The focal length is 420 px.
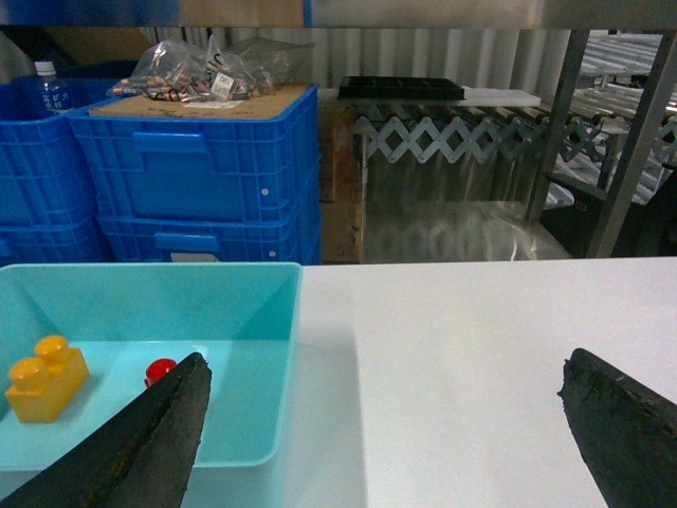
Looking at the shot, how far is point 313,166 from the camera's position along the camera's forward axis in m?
0.89

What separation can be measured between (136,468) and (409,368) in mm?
427

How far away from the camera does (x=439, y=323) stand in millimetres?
546

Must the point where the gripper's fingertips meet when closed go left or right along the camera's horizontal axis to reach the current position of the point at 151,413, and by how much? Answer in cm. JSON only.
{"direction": "left", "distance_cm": 4.4}

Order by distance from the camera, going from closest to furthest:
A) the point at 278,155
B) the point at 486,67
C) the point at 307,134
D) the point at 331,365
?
the point at 331,365 → the point at 278,155 → the point at 307,134 → the point at 486,67

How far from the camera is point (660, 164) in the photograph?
131.5 centimetres

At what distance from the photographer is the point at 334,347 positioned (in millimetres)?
499

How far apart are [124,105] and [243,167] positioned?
26.2 cm

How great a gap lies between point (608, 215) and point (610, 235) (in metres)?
0.05

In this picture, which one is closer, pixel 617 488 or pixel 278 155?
pixel 617 488

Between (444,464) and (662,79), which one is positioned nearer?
(444,464)

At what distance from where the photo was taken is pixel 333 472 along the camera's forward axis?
1.195ft

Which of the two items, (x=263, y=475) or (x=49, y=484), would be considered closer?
(x=49, y=484)

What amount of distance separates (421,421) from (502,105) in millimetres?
1553

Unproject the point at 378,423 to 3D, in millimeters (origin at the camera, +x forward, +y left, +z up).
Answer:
(409, -32, -155)

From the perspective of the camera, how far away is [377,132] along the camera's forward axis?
59.39 inches

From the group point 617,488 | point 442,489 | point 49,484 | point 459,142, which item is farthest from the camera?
point 459,142

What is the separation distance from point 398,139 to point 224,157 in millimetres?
1070

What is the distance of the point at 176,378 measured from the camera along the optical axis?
0.283 feet

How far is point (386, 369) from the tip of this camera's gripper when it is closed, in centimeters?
38.5

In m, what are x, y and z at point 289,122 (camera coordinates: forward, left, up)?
(0.657, 0.086, 0.219)

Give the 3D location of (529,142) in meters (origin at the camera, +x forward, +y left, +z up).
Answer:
(1.560, -0.682, 0.447)

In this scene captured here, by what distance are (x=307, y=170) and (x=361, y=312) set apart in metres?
0.38

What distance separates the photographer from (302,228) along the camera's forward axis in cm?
78.7

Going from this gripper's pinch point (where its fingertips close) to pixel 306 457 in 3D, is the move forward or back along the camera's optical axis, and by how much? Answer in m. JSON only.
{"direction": "forward", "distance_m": 0.275}

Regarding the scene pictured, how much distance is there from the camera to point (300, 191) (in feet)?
2.53

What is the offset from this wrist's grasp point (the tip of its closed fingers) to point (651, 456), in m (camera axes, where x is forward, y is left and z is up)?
(-0.026, -0.045, -0.011)
